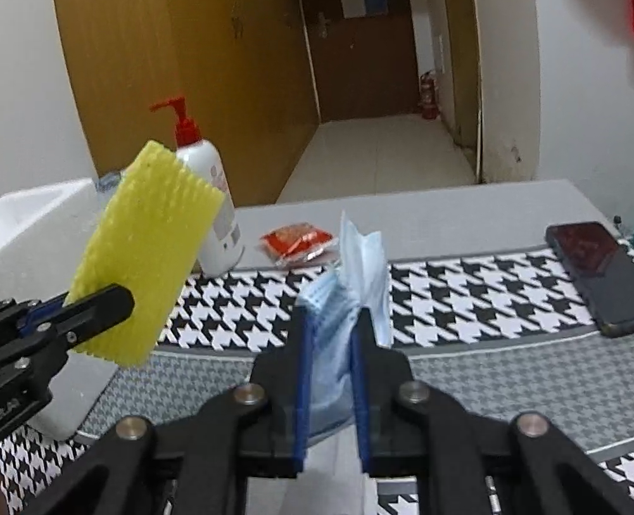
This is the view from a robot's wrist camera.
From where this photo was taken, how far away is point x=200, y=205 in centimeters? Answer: From the viewpoint of this photo, point x=200, y=205 is 18.9 cm away.
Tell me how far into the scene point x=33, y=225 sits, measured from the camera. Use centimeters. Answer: The range from the camera to point x=33, y=225 is 23.5 cm.
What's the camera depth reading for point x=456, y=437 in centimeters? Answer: From the viewpoint of this photo, point x=456, y=437 is 6.3 cm away.
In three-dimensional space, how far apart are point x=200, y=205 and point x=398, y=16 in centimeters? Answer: The straight-line distance between point x=200, y=205 and point x=398, y=16 is 377.4 cm.
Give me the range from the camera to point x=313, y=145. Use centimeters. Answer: The camera is separated from point x=313, y=145 by 327.8 cm.
